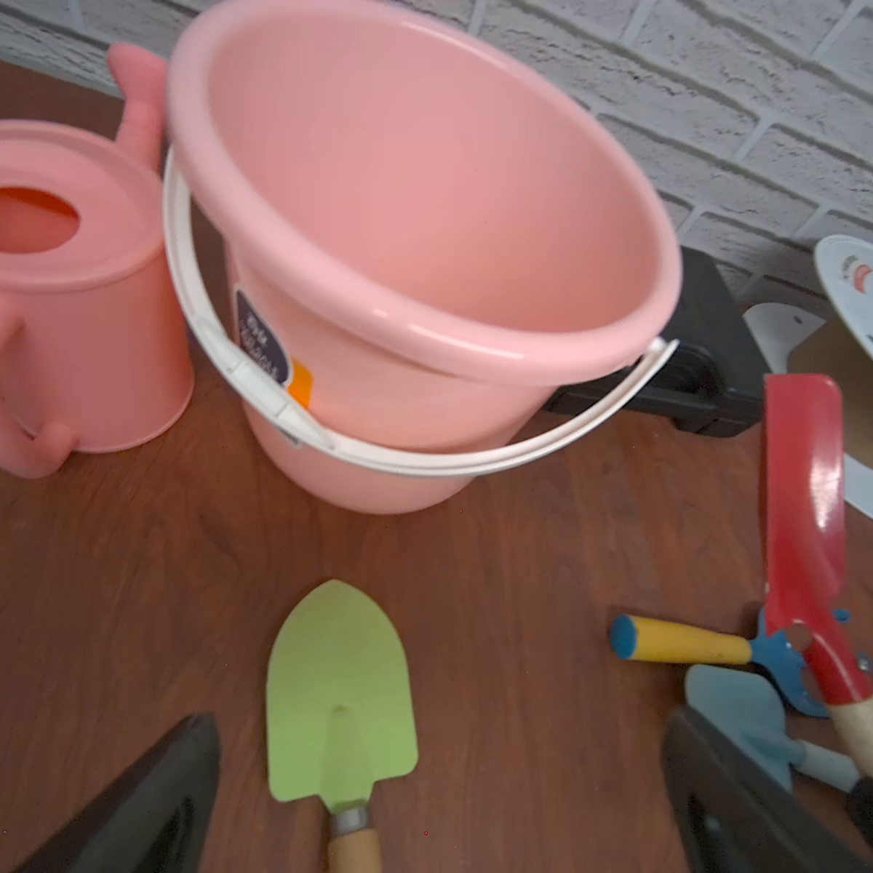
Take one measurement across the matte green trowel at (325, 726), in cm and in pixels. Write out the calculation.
True size ≈ 7.3 cm
Edge pixels: (267, 728), (414, 724)
Size in the image = √((414 - 267)² + (728 - 724)²) = 147 px
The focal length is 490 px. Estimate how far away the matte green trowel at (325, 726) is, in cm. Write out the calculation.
Distance from the camera = focal length × true size / size in the image = 490 × 7.3 / 147 = 24.3 cm
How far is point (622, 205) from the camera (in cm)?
25.0
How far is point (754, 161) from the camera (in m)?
0.52
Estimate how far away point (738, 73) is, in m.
0.45
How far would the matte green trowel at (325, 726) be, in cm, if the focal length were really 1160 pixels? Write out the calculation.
Distance from the camera = focal length × true size / size in the image = 1160 × 7.3 / 147 = 57.6 cm
